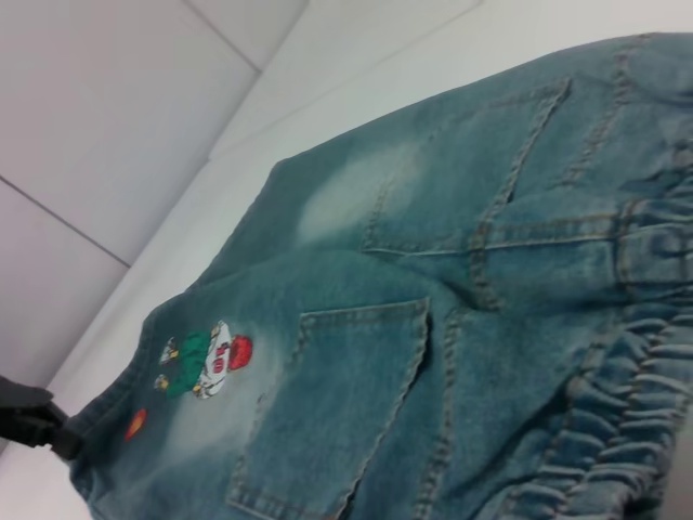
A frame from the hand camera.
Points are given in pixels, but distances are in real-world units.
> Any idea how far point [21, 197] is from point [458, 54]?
That's roughly 63.5 cm.
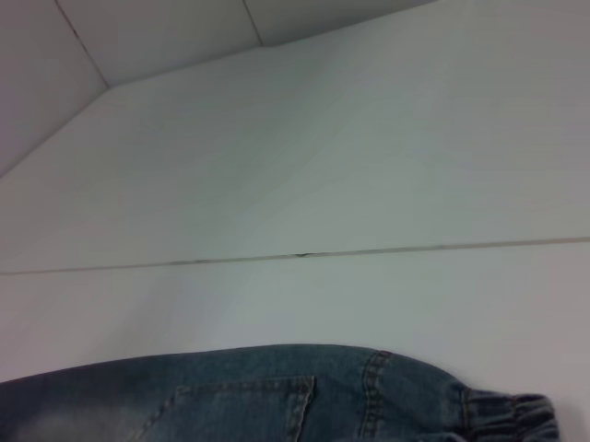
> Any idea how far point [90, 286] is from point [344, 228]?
That's roughly 27.0 cm.
